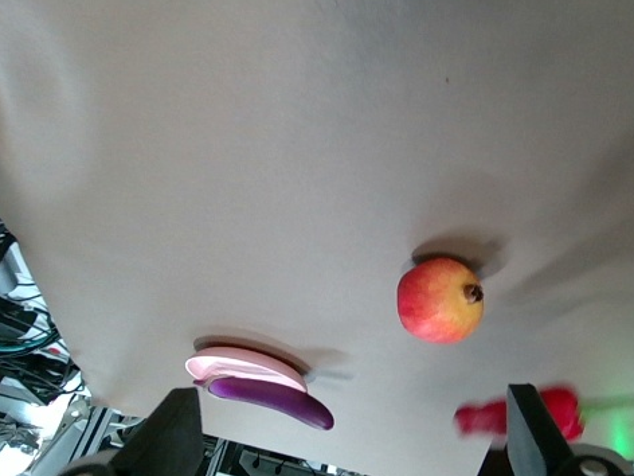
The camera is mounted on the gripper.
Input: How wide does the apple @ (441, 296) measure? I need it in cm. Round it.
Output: 7
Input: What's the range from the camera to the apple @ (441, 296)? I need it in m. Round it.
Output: 0.44
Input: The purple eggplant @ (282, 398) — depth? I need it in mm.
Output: 804
